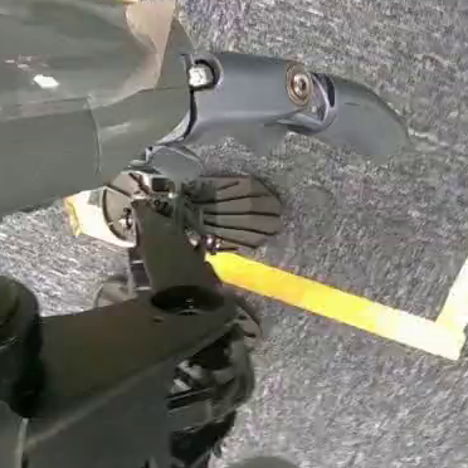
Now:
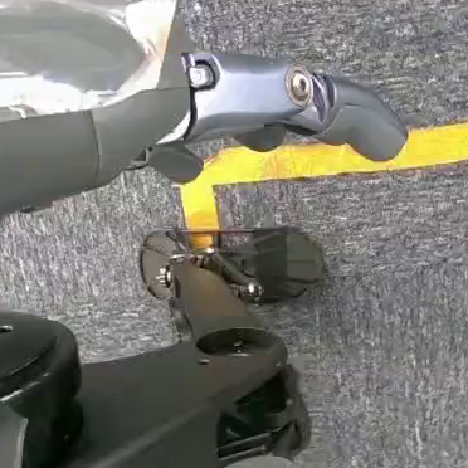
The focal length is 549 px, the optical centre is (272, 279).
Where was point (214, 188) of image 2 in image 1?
hidden
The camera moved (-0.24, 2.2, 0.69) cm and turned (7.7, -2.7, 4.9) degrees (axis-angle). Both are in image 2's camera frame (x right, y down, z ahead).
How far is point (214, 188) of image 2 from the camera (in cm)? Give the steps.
Match in image 1: hidden, so can't triangulate
Depth by eye ≈ 56.1 cm
